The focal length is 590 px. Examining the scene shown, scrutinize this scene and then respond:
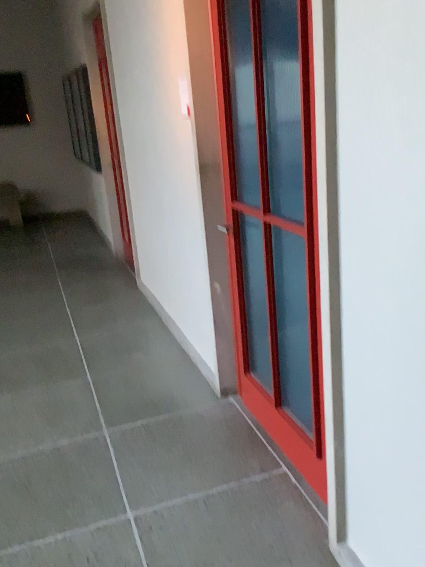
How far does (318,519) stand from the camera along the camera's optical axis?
86.0 inches

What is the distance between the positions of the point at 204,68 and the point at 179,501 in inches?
74.4

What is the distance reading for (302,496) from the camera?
2.33 m

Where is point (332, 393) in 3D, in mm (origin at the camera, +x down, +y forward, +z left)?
(356, 1916, -391)

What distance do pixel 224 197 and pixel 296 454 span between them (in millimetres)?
1231

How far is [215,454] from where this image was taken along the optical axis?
270 cm

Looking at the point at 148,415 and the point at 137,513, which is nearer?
the point at 137,513

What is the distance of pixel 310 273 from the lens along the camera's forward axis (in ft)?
6.08

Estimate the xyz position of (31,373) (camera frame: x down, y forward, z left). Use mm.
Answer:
(549, 3657, 1106)

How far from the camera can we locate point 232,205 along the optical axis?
9.23 ft

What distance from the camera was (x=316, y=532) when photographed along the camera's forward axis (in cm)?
217

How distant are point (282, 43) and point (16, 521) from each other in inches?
112

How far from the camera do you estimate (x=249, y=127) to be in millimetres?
2658

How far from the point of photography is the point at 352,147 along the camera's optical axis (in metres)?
1.57

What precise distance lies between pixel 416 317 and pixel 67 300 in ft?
12.7

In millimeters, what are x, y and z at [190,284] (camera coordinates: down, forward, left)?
(3, 3406, 127)

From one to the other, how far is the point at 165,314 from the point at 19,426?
151 centimetres

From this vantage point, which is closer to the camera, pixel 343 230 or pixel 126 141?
pixel 343 230

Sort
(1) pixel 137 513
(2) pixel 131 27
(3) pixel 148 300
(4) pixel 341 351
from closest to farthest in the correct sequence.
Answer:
(4) pixel 341 351 < (1) pixel 137 513 < (2) pixel 131 27 < (3) pixel 148 300

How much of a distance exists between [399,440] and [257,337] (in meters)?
1.19

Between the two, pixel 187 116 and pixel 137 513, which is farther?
pixel 187 116

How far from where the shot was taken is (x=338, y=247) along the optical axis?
1.73m

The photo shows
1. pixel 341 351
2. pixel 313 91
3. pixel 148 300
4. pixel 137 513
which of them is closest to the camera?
pixel 313 91
